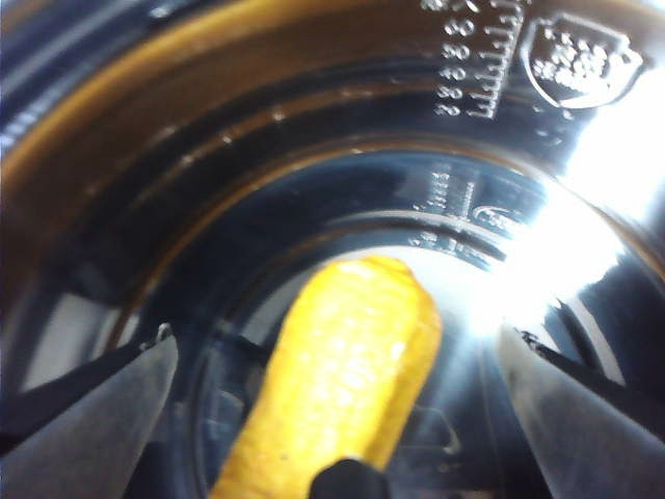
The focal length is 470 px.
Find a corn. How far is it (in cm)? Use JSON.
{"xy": [342, 384], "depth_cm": 11.2}
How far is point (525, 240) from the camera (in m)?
0.167
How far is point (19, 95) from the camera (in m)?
0.102
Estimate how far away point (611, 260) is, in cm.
14.3
